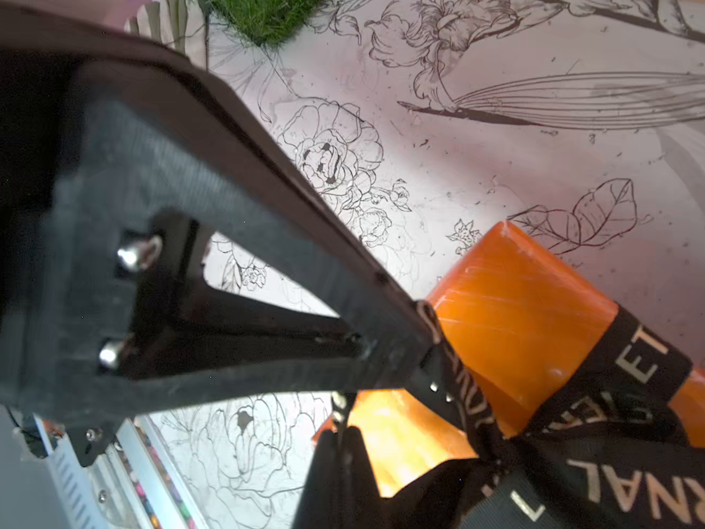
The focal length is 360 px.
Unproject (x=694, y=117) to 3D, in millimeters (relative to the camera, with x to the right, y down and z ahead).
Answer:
(187, -75, 203)

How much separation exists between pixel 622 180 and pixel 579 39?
0.092m

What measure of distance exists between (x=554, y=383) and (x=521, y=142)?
0.154 meters

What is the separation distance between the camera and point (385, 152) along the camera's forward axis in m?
0.274

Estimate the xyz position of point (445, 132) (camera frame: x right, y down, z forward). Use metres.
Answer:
(0.066, -0.089, 0.258)

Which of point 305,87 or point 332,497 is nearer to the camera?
point 332,497

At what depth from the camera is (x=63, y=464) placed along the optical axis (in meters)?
0.358

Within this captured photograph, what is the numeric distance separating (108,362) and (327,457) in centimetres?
4.9

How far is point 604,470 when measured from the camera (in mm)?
108

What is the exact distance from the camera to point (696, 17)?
209mm

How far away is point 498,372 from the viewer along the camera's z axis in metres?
0.147

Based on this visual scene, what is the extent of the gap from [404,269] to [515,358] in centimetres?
11.7

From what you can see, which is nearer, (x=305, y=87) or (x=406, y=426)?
(x=406, y=426)

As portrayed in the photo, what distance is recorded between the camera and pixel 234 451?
0.941ft

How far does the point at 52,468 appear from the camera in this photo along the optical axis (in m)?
0.365

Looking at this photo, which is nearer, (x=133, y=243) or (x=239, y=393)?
(x=133, y=243)

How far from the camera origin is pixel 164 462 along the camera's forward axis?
0.313 metres
